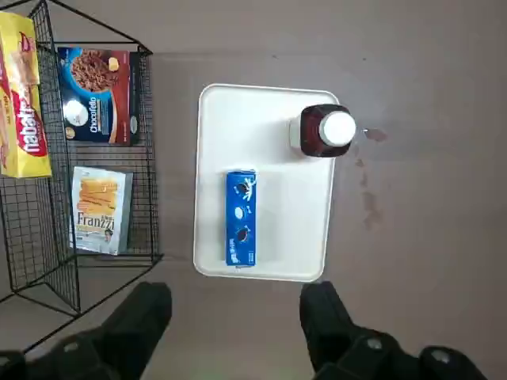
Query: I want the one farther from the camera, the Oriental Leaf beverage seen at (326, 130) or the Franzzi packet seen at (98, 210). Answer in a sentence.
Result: When the Oriental Leaf beverage seen at (326, 130) and the Franzzi packet seen at (98, 210) are compared by camera distance, the farther is the Franzzi packet.
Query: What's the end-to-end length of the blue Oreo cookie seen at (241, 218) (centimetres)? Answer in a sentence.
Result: Tip to tip, the blue Oreo cookie seen at (241, 218) measures about 17.5cm.
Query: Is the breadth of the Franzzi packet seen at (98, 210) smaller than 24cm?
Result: Yes
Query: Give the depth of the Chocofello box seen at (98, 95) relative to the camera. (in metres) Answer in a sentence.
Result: The Chocofello box seen at (98, 95) is at a depth of 0.525m.
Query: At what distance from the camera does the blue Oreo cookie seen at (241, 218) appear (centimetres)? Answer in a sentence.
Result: Seen from the camera, the blue Oreo cookie seen at (241, 218) lies at a depth of 55.2cm.
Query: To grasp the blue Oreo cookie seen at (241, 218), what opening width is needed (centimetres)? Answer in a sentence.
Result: Edge to edge, the blue Oreo cookie seen at (241, 218) spans 5.3cm.
